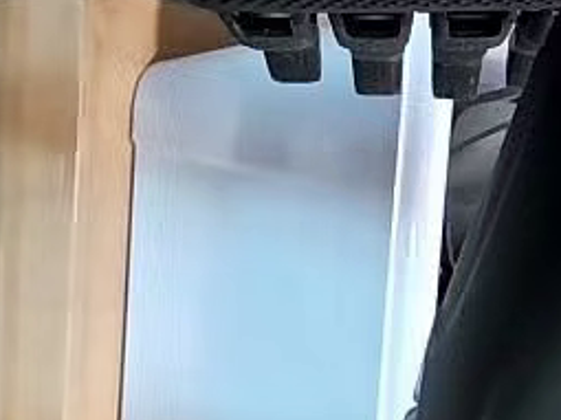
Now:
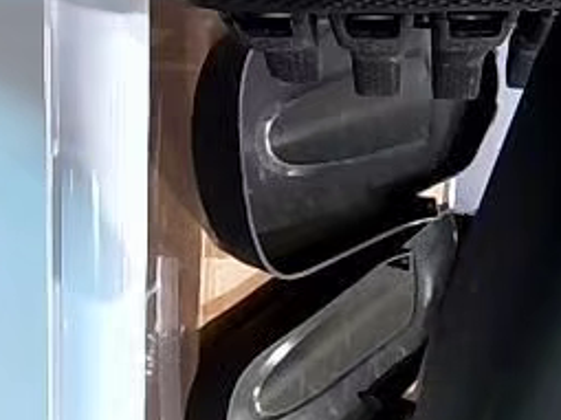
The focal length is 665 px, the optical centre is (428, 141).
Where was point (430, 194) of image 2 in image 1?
hidden
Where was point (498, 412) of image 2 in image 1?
on the gripper
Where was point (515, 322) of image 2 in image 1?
on the gripper
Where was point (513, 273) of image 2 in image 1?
on the gripper
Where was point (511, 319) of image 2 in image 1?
on the gripper
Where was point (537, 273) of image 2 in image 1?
on the gripper
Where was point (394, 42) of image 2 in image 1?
on the gripper
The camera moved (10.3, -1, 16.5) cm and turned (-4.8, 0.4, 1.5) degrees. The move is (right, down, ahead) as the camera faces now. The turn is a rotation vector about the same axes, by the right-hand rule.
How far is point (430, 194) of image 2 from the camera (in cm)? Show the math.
Match in image 1: hidden, so can't triangulate
Depth by eye ~ 48.4 cm
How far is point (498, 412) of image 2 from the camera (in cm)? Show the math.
Match in image 1: it moves with the camera, so can't triangulate
Depth by eye ~ 8.3 cm
